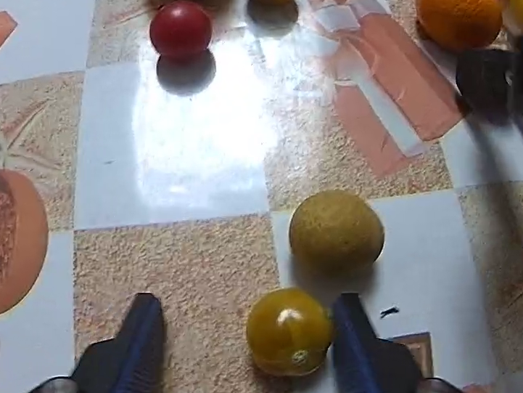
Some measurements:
<question>How much jaw opening does the tan round fruit at pixel (336, 235) require? I need it in cm. Reply in plain English.</question>
<answer>The estimated width of the tan round fruit at pixel (336, 235) is 2.6 cm.</answer>
<question>How wide is the red tomato at pixel (179, 27) from the gripper's point of view? I need it in cm. Reply in plain English.</question>
<answer>The width across the red tomato at pixel (179, 27) works out to 2.3 cm.</answer>
<question>Ignore everything else; how wide is the yellow cherry tomato at pixel (288, 326)? I need it in cm. Reply in plain English.</question>
<answer>The yellow cherry tomato at pixel (288, 326) is approximately 2.2 cm in width.</answer>
